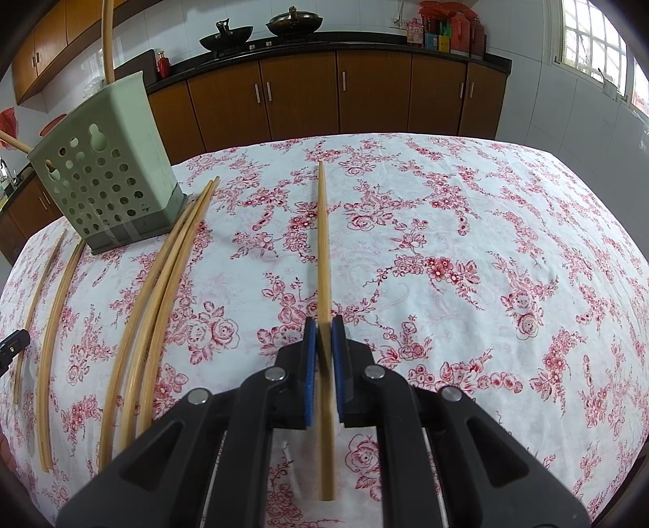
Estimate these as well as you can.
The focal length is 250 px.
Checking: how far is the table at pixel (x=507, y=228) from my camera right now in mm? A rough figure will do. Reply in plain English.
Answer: 176 millimetres, roughly.
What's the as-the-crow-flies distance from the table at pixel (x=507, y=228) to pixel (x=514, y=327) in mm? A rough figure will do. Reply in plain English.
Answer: Looks like 102 millimetres.
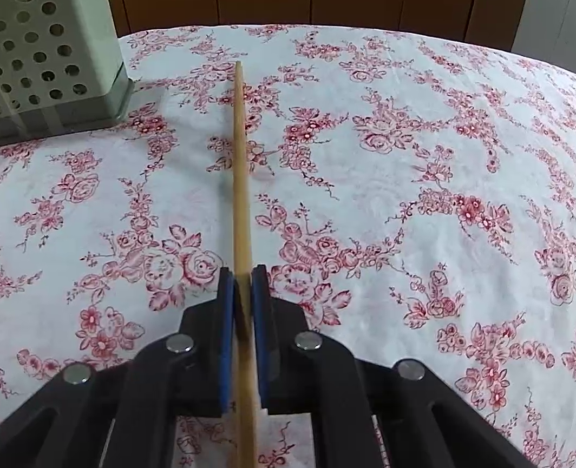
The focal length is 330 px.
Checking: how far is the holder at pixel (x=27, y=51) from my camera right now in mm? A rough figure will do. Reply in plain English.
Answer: 124 millimetres, roughly.
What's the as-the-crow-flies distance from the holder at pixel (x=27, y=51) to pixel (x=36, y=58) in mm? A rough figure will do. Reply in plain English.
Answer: Looks like 8 millimetres.
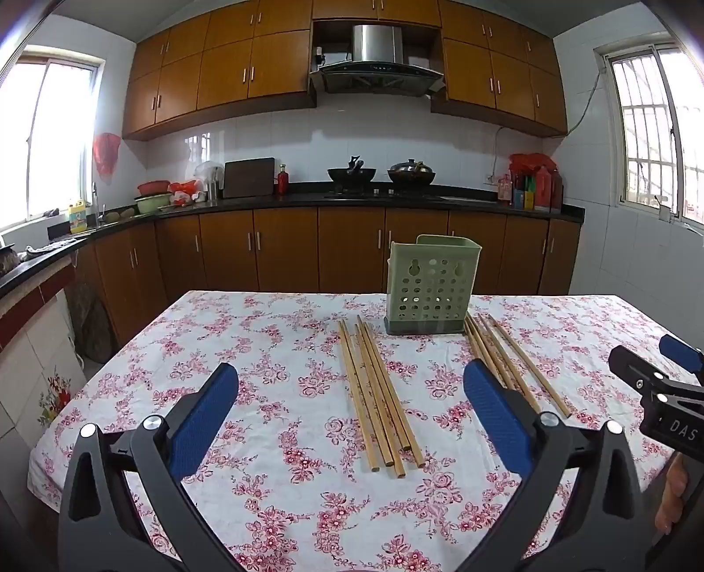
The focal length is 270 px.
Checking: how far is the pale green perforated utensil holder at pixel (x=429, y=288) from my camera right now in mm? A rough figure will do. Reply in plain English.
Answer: 384 millimetres, roughly.
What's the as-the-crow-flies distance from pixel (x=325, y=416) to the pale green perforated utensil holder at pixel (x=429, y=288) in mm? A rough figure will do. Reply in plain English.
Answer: Looks like 230 millimetres.
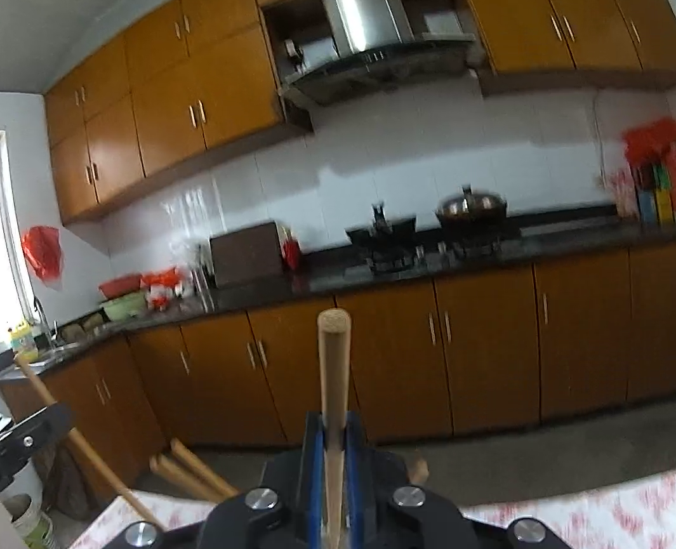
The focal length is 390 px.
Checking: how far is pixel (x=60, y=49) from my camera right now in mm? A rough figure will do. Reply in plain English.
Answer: 1663 millimetres, roughly.
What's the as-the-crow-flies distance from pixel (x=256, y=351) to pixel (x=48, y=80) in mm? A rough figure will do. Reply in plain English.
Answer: Looks like 2330 millimetres.
